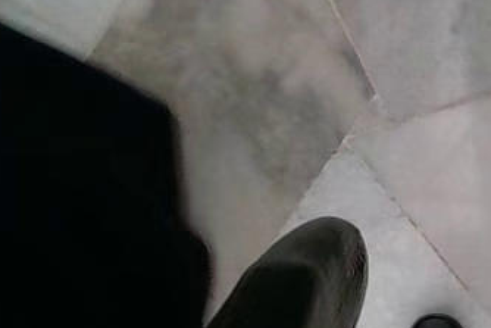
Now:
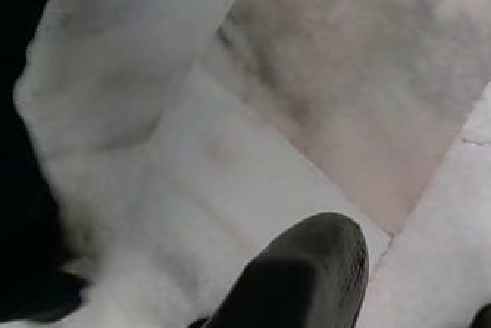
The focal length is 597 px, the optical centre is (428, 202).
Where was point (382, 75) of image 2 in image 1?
[226, 146]
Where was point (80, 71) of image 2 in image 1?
out of view
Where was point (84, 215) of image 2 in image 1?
out of view
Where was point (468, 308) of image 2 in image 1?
out of view
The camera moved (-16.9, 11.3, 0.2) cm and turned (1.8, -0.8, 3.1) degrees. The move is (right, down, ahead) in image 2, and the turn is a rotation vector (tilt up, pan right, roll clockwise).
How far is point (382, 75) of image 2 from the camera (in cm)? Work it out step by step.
Same point in image 1: (226, 146)
Lens distortion: small
Without the rotation = (226, 146) rotated by (-1.8, 0.8, -3.1) degrees = (233, 176)
Shift in x = 233 − 382 = -149 px
Pixels from centre = 233 − 428 = -195 px
Depth = (focal length × move right − pixels from centre × move ahead) ÷ shift = (597 × (-16.9) − (-195) × 0.2) ÷ (-149) = (-10089.3 − (-39)) ÷ (-149) = -10050.3 ÷ (-149) = 67.5 cm
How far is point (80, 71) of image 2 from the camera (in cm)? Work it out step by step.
Same point in image 1: out of view, so can't triangulate
Depth ≈ 73.0 cm
